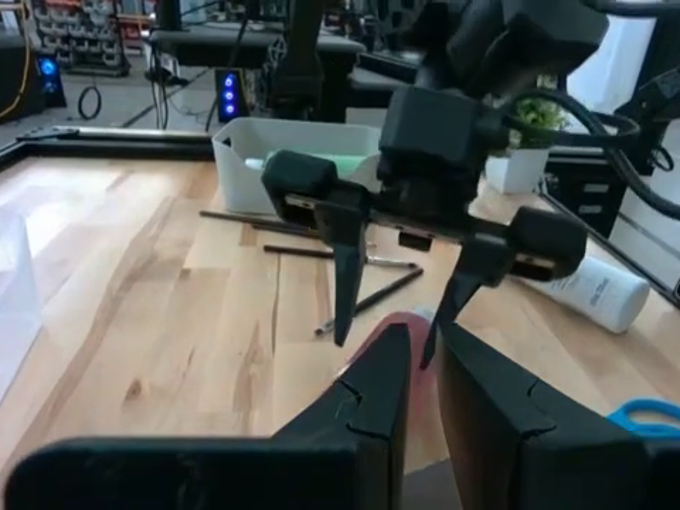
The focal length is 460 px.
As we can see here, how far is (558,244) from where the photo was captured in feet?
0.775

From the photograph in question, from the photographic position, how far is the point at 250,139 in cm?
61.8

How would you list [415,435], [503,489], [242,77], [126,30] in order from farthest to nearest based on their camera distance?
[126,30] > [242,77] > [415,435] > [503,489]

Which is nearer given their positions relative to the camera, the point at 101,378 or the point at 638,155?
the point at 101,378

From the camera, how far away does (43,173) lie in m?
0.608

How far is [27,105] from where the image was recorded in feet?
12.332

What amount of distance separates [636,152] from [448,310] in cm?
62.8

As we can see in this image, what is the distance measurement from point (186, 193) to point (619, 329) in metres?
0.479

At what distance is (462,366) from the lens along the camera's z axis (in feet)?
0.266

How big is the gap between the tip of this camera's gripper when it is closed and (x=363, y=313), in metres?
0.251

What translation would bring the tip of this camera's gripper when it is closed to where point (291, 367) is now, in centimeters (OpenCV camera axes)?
(-5.2, 5.4, 19.7)

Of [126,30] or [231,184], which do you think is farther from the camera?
[126,30]

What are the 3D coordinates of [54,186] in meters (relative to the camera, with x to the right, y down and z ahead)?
(-0.335, -0.081, 0.571)

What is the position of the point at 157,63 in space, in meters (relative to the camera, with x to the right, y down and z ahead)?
(-0.413, -0.439, 1.088)

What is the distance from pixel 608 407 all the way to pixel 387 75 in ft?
3.259

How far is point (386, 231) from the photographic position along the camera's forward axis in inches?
19.15

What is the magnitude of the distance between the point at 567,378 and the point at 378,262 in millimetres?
192

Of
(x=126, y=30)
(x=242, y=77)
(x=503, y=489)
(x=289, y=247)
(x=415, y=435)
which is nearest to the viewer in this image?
(x=503, y=489)

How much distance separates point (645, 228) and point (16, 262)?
269.1cm

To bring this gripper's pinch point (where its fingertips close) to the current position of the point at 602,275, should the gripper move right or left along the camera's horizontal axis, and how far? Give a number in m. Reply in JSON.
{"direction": "right", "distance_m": 0.180}

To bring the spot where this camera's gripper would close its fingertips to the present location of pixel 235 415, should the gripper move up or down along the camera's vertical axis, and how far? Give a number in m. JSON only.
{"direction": "down", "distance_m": 0.072}

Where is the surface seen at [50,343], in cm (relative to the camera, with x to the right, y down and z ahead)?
(-19.2, 5.9, 32.2)

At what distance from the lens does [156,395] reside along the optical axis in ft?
0.923

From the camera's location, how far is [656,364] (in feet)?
1.001

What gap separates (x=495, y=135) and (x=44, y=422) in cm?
28.7

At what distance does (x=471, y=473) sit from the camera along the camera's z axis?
3.02 inches

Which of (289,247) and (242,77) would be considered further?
(242,77)
